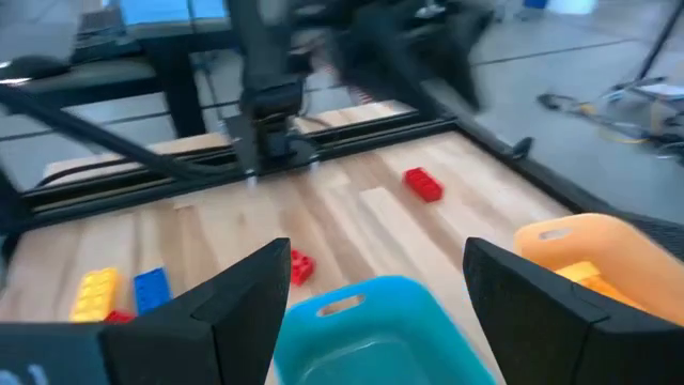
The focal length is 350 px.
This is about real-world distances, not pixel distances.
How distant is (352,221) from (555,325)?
0.42 m

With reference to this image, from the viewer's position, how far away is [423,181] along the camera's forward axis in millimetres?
533

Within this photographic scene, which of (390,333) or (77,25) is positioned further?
(77,25)

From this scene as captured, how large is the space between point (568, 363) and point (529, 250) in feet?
1.19

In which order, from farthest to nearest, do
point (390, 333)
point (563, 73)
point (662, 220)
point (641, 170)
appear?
point (563, 73)
point (641, 170)
point (662, 220)
point (390, 333)

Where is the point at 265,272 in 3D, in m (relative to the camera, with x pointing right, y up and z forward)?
(-0.019, -0.018, 0.082)

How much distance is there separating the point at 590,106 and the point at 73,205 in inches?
133.84

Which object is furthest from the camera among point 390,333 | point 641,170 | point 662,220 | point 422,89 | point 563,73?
point 563,73

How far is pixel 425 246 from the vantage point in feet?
1.49

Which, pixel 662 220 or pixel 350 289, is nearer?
pixel 350 289

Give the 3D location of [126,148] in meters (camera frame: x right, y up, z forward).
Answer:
(-0.292, 0.061, 0.456)

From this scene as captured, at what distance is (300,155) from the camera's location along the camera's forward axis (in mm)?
578

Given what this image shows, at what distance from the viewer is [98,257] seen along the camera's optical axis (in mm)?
428

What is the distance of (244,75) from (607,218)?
1.621 ft

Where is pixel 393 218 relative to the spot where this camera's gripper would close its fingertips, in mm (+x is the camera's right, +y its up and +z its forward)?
(57, -17, 386)

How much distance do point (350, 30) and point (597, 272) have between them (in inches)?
14.52

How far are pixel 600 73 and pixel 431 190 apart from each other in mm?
3910

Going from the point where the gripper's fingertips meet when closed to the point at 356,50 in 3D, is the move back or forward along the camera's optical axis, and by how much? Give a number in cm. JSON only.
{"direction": "forward", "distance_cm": 12.7}

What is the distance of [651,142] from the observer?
2.36 metres

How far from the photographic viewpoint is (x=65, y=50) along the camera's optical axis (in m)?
0.77

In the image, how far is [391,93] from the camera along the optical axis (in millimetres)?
243

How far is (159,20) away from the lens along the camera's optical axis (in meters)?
0.78

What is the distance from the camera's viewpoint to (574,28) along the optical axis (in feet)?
15.38

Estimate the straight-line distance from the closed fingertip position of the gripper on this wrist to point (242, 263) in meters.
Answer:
0.04

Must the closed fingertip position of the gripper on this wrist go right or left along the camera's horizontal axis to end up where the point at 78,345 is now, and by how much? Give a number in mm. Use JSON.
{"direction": "left", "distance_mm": 38}

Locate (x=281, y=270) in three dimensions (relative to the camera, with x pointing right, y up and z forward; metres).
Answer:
(-0.017, -0.021, 0.094)
